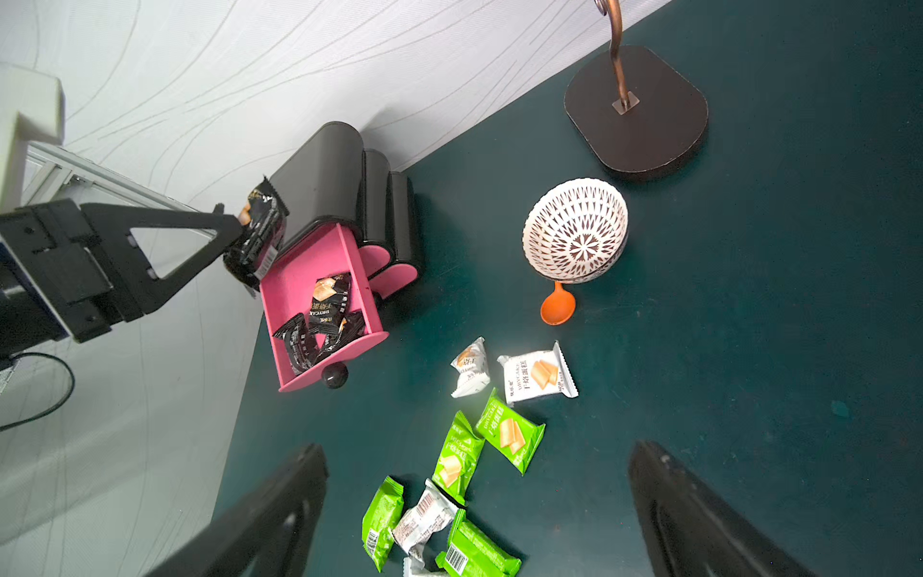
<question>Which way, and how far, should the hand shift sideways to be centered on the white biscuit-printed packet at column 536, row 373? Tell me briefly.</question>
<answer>About 7.3 centimeters to the right.</answer>
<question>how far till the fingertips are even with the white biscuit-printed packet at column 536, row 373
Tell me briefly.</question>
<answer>Roughly 21.7 centimeters ahead of the tips.</answer>
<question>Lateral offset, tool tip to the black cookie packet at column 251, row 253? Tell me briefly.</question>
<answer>It comes to 16.5 centimeters to the left.</answer>
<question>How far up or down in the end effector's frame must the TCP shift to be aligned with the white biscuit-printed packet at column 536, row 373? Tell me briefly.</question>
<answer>Move 15.7 centimeters down.</answer>
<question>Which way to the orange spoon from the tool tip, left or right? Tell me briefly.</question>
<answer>Right, as far as I can tell.</answer>
